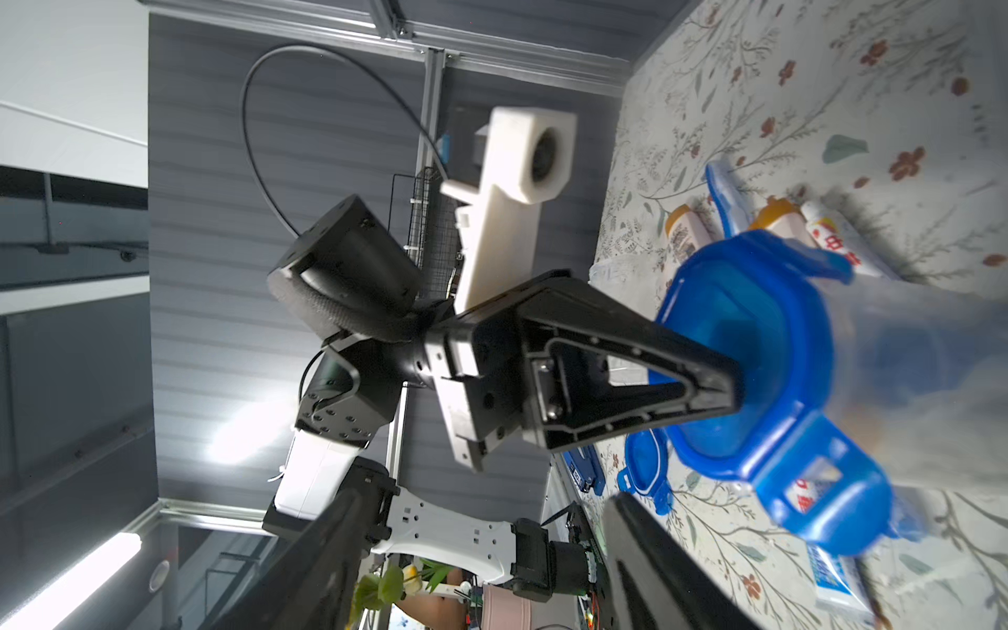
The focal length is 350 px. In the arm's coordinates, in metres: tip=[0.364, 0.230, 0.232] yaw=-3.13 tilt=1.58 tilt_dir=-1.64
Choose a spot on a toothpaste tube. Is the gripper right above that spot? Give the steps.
Toothpaste tube: at (831, 230)
Spot straight below the gripper: (827, 558)
Error right in the image ≈ 0.079 m
Error up in the image ≈ 0.159 m
Image right, in the arm's axes = (cos(yaw), sin(yaw)) = (cos(-3.13), sin(-3.13)) = (-1.000, -0.012)
Image up, in the arm's axes = (-sin(yaw), cos(yaw)) = (0.012, -1.000)
Move = error right × image right + error up × image up = 0.079 × (-1.000, -0.012) + 0.159 × (0.012, -1.000) = (-0.077, -0.160) m
Goal = tip + move = (0.364, 0.230) + (-0.077, -0.160) = (0.287, 0.070) m
Distance to move = √((-0.077)² + (-0.160)²) = 0.178 m
Lined up (within 0.02 m)? 0.178 ≥ 0.02, so no
